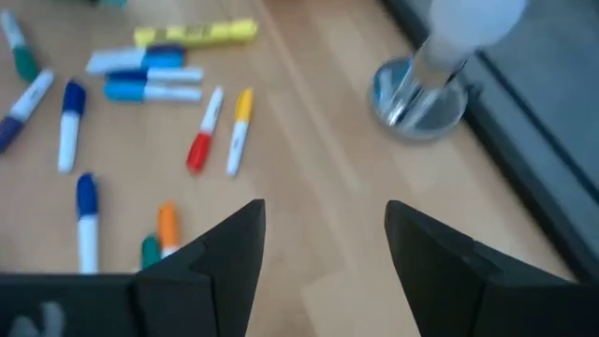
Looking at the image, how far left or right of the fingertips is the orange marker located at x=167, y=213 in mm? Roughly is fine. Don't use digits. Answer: left by one hundred fourteen millimetres
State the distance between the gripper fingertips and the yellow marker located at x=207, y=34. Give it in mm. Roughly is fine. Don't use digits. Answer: two hundred seventy-seven millimetres
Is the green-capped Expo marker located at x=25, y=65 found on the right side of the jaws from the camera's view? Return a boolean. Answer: false
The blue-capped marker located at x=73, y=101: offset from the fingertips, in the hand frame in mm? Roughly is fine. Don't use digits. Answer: left by two hundred nine millimetres, up by seventeen millimetres, forward by one hundred seventy-six millimetres
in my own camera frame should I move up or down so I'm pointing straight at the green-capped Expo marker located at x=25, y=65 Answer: up
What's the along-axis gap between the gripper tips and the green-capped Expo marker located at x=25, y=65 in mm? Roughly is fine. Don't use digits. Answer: one hundred ninety-six millimetres
